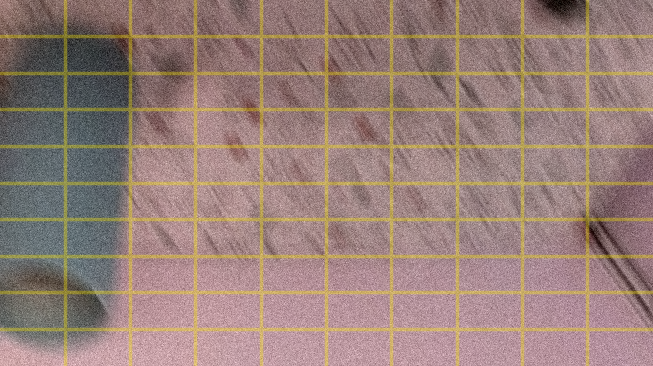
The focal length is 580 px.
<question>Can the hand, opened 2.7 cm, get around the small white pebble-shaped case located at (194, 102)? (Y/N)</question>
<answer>N</answer>
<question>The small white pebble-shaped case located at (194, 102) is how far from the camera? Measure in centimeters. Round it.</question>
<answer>Approximately 43 cm</answer>
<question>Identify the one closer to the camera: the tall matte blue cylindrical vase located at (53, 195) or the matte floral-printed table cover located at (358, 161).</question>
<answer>The tall matte blue cylindrical vase</answer>
